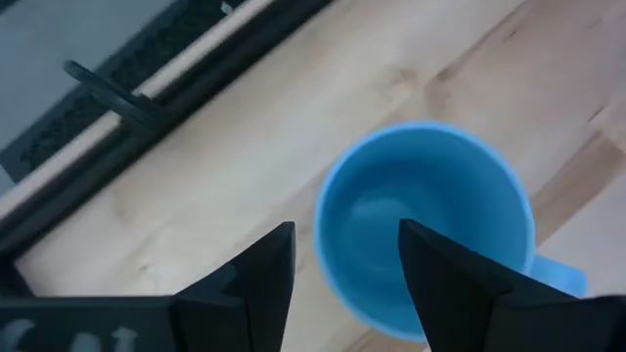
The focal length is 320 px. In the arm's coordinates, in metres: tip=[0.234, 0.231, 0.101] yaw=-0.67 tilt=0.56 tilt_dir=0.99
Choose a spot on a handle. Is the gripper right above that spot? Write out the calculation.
Handle: pixel (561, 277)
Where the gripper would land: (341, 240)
Offset right in the image ≈ 0.090 m
Offset up in the image ≈ -0.018 m
Image right, in the arm's axes = (cos(yaw), sin(yaw)) = (cos(-0.67), sin(-0.67)) = (0.784, -0.621)
Image up, in the arm's axes = (-sin(yaw), cos(yaw)) = (0.621, 0.784)
Move = offset right × image right + offset up × image up = 0.090 × (0.784, -0.621) + (-0.018) × (0.621, 0.784) = (0.059, -0.070) m
New position = tip + move = (0.234, 0.231) + (0.059, -0.070) = (0.293, 0.161) m
Length of the move = √(0.059² + (-0.070)²) = 0.092 m
Lined up (within 0.02 m)? 0.092 ≥ 0.02, so no
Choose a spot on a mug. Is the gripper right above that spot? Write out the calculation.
Mug: pixel (421, 174)
Where the gripper would land: (341, 240)
Offset right in the image ≈ 0.049 m
Offset up in the image ≈ 0.038 m
Image right, in the arm's axes = (cos(yaw), sin(yaw)) = (cos(-0.67), sin(-0.67)) = (0.784, -0.621)
Image up, in the arm's axes = (-sin(yaw), cos(yaw)) = (0.621, 0.784)
Move = offset right × image right + offset up × image up = 0.049 × (0.784, -0.621) + 0.038 × (0.621, 0.784) = (0.062, -0.001) m
New position = tip + move = (0.234, 0.231) + (0.062, -0.001) = (0.296, 0.230) m
Length of the move = √(0.062² + (-0.001)²) = 0.062 m
Lined up (within 0.02 m)? 0.062 ≥ 0.02, so no
